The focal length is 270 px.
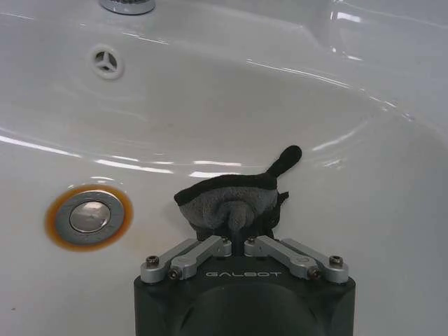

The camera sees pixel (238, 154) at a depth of 0.27 m.
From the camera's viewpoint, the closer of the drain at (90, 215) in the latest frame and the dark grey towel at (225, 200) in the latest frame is the dark grey towel.
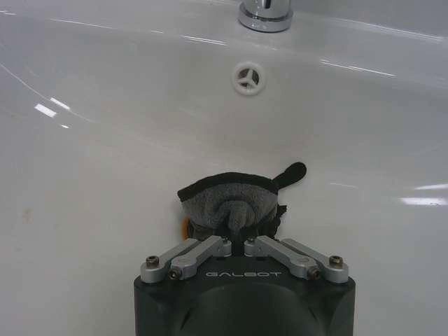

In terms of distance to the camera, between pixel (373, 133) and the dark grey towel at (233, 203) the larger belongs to pixel (373, 133).
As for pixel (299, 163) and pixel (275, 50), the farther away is pixel (299, 163).
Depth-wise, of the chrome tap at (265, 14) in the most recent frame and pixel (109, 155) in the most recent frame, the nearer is the chrome tap at (265, 14) in the most recent frame.
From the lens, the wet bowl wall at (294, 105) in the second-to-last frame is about 0.24 m away.
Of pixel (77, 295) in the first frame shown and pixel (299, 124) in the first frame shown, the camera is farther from pixel (299, 124) in the first frame shown.
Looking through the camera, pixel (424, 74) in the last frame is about 0.21 m away.
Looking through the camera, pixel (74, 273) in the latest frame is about 0.22 m away.
